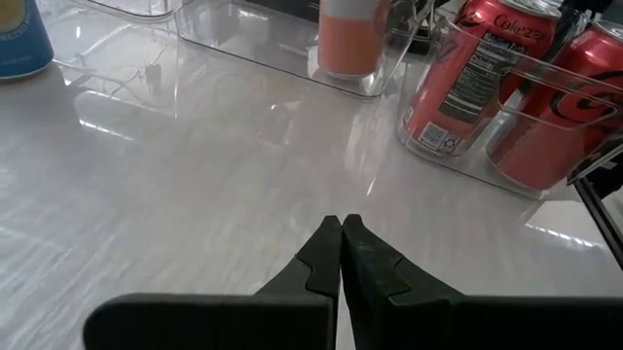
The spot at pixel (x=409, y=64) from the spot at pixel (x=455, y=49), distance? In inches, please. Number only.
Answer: 8.2
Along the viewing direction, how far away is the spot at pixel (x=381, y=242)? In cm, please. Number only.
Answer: 8.4
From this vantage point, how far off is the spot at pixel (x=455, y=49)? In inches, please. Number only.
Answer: 8.4
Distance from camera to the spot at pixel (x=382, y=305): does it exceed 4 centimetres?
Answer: yes
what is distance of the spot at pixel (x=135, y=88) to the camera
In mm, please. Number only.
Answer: 261
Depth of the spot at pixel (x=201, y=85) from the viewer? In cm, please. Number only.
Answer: 28.5
